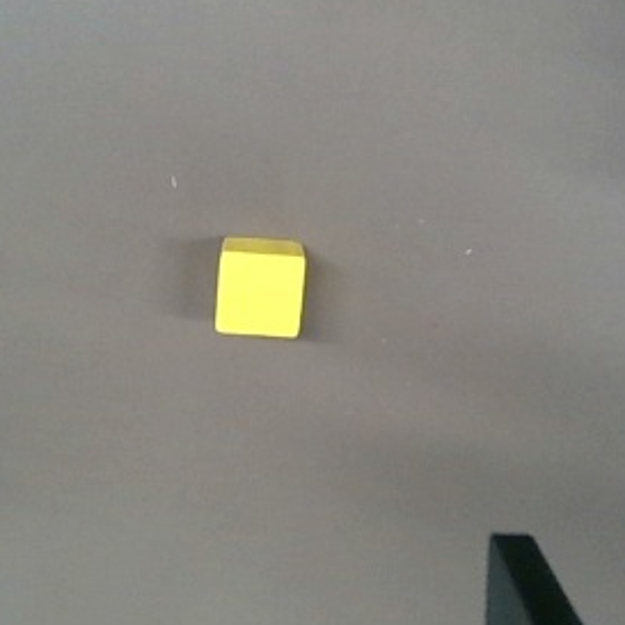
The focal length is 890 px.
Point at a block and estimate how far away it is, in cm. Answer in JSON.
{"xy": [264, 285], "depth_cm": 52.4}
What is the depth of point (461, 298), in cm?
57.6
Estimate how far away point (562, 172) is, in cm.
56.2
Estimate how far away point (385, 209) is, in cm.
56.6
